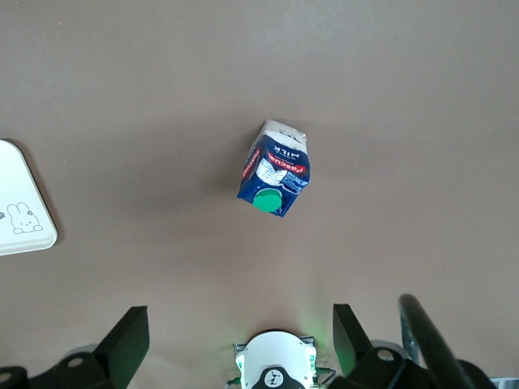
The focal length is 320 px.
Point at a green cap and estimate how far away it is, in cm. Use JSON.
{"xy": [268, 198], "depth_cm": 37.2}
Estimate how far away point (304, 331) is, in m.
0.72
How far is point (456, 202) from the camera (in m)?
0.59
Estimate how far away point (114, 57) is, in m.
0.50
